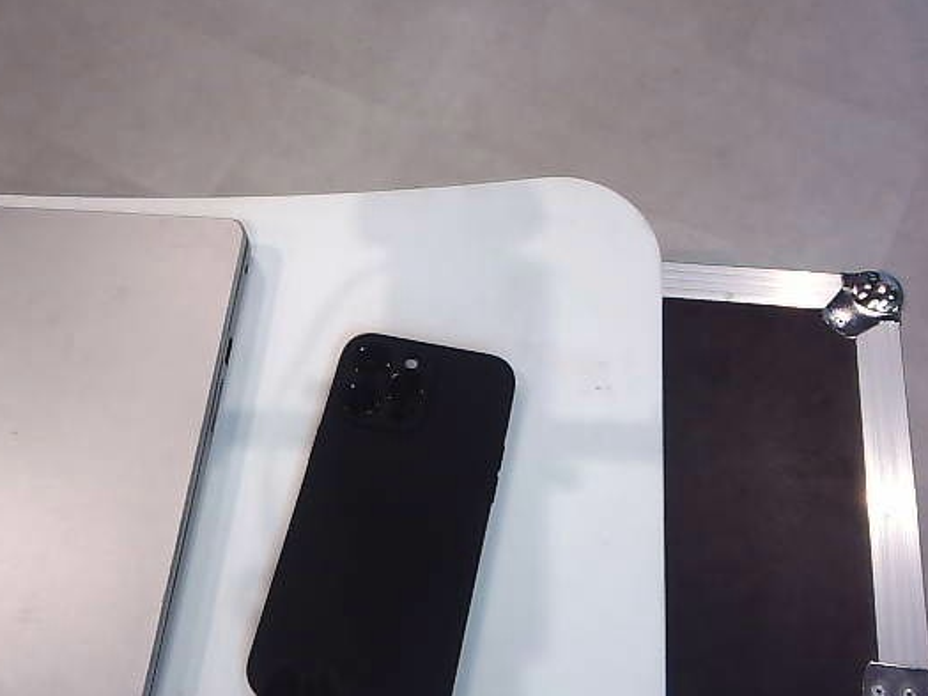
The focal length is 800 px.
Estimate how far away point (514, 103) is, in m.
1.268
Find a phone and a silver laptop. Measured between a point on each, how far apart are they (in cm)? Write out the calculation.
Phone: pixel (365, 610), depth ≈ 31.8 cm
Silver laptop: pixel (15, 363), depth ≈ 36.7 cm
Offset across the image ≈ 18.8 cm
Depth offset = 36.7 - 31.8 = 4.9 cm
Distance = sqrt(offset across the image^2 + depth offset^2) = sqrt(18.8^2 + 4.9^2) = 19.4 cm
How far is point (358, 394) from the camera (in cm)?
35.6
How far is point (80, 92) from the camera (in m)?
1.365
